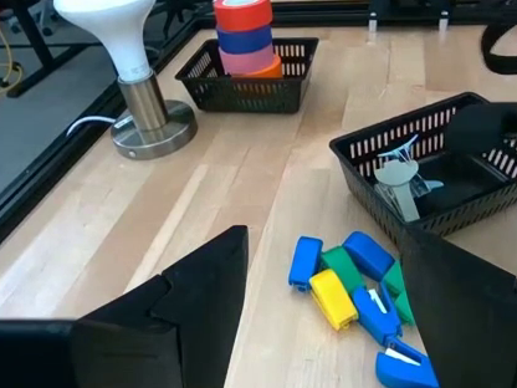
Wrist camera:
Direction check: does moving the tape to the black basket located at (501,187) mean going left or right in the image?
right
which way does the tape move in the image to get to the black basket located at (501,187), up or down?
down
